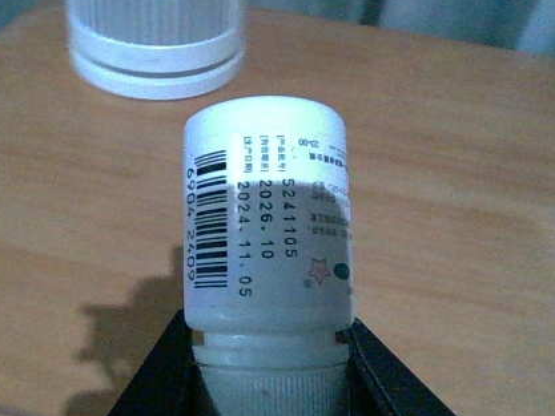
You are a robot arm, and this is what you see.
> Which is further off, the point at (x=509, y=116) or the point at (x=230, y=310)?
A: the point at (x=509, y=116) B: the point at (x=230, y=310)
A
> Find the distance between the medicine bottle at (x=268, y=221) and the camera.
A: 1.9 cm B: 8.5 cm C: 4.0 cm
B
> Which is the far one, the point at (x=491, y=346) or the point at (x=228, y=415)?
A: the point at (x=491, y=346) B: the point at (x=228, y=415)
A
